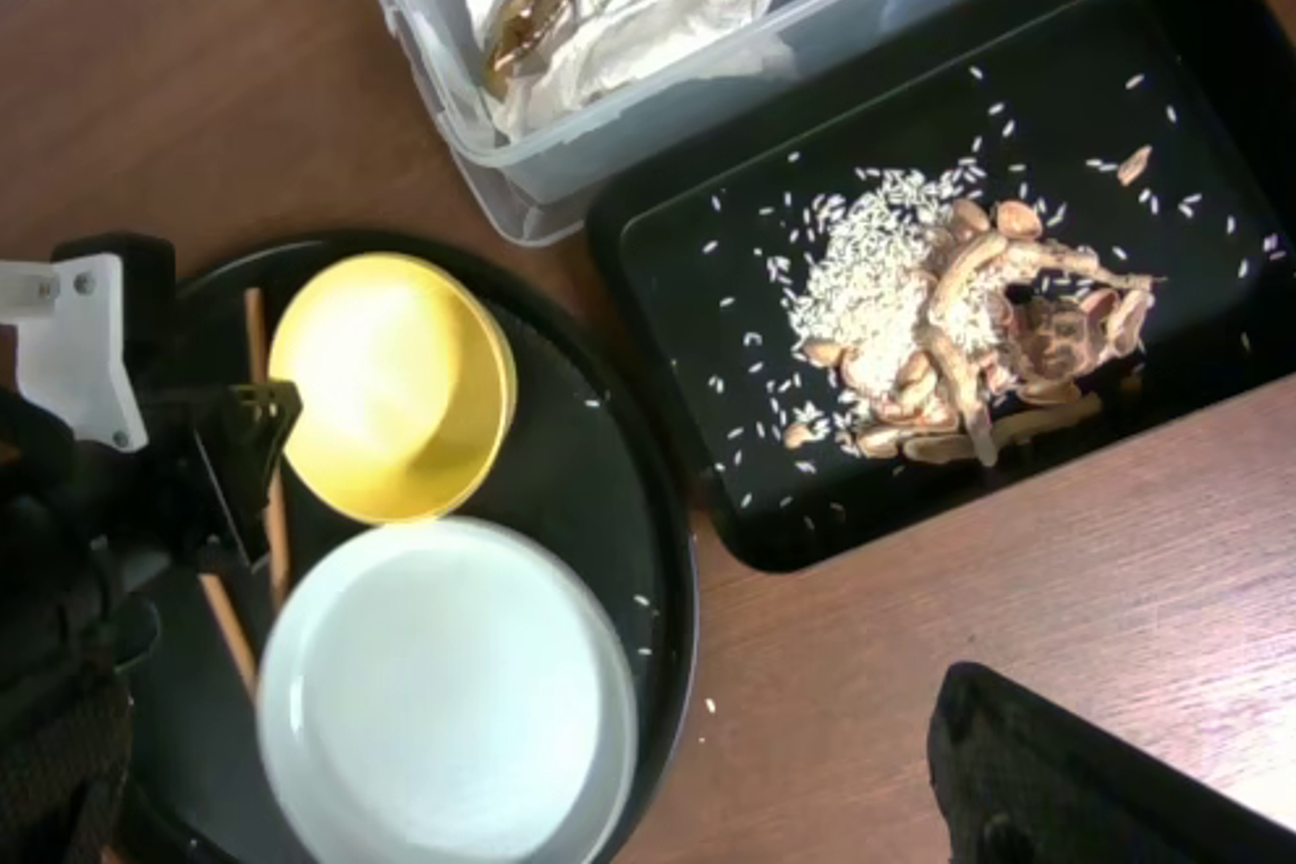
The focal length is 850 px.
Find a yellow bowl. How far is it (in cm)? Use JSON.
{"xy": [388, 349], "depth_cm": 43.2}
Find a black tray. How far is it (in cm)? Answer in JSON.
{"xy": [1140, 3], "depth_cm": 36.5}
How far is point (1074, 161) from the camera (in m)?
0.367
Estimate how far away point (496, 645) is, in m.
0.412
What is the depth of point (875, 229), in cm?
38.4
